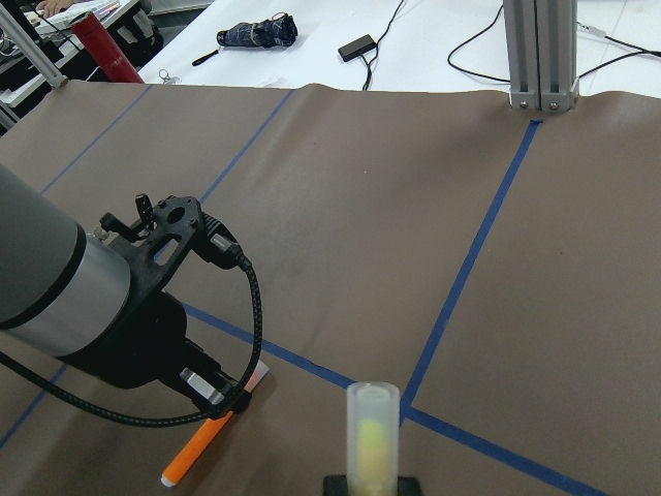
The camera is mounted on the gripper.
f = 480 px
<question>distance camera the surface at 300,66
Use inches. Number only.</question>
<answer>41.3</answer>
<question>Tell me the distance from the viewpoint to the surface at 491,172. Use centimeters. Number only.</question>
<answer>51.7</answer>
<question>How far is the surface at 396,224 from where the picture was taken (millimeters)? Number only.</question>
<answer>521</answer>
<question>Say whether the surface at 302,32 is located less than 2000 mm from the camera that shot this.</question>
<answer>yes</answer>
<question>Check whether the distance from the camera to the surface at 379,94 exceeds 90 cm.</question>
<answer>no</answer>
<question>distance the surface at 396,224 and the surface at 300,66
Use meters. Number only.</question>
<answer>0.659</answer>
